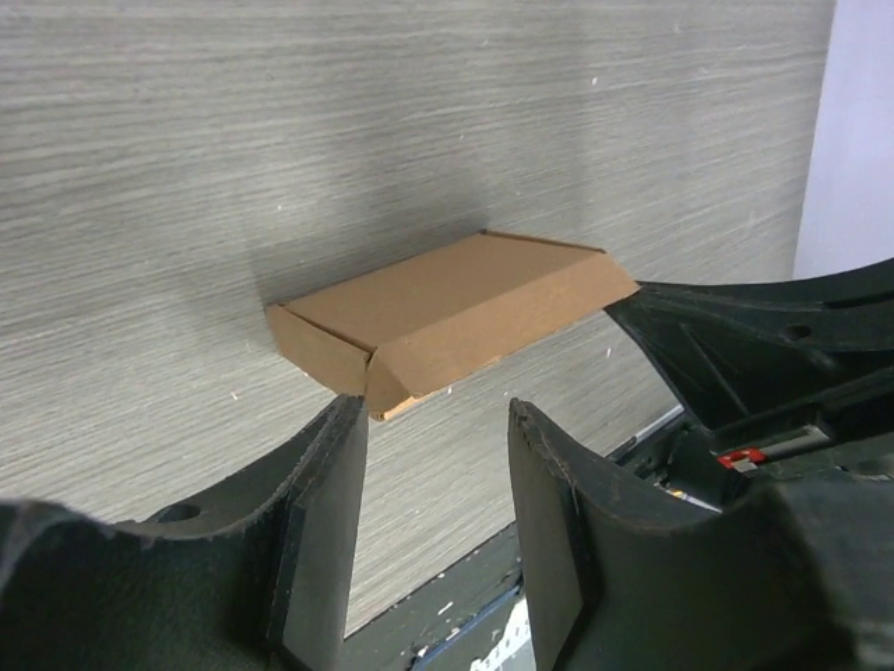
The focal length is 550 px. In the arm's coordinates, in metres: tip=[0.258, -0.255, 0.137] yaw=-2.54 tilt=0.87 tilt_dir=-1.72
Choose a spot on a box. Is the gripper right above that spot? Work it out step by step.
Box: at (389, 336)
Where the gripper would land: (260, 317)
Error right in the image ~ 0.018 m
Error up in the image ~ 0.005 m (measured in the arm's xy plane; from this camera angle, the point appears below the landing spot)
Image right, in the arm's axes = (cos(yaw), sin(yaw)) = (cos(-2.54), sin(-2.54)) = (-0.824, -0.566)
Image up, in the arm's axes = (-sin(yaw), cos(yaw)) = (0.566, -0.824)
Move = error right * image right + error up * image up = 0.018 * (-0.824, -0.566) + 0.005 * (0.566, -0.824) = (-0.012, -0.014) m
Target = tip + move = (0.258, -0.255) + (-0.012, -0.014) = (0.246, -0.269) m
Distance to move = sqrt((-0.012)**2 + (-0.014)**2) = 0.018 m
Lined up (within 0.02 m)? 0.018 < 0.02, so yes
